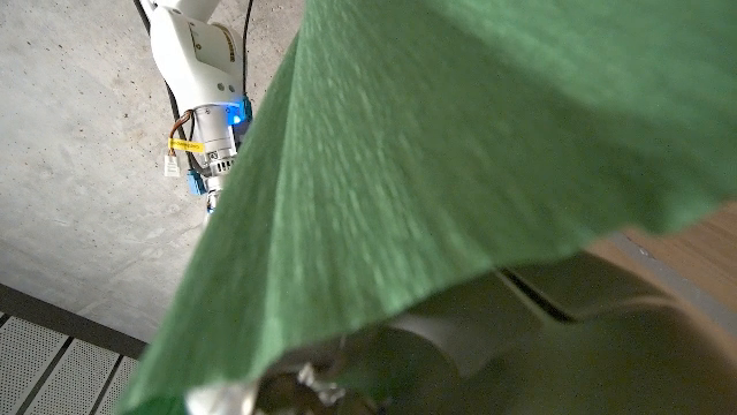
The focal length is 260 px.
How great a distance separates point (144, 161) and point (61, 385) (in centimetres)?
87.2

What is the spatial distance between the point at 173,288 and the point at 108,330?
38.7cm

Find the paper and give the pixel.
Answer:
(462, 150)

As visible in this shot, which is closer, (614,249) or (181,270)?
(614,249)

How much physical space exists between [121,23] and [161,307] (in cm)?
101.2

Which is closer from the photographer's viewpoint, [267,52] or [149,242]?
[267,52]

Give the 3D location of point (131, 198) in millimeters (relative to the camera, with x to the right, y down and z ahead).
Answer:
(-772, -47, 858)

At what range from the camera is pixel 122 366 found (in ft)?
3.75

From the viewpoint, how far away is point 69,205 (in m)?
0.83

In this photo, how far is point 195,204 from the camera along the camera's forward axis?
2.968ft

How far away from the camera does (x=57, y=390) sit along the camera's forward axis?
3.089ft

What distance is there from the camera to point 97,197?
0.83 m

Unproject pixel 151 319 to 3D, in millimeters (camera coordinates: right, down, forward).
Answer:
(-969, 445, 1176)

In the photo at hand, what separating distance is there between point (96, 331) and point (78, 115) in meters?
0.91

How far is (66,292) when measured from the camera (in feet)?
3.32

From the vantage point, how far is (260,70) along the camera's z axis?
738mm

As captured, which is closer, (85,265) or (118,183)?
(118,183)

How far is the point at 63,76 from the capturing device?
649 mm
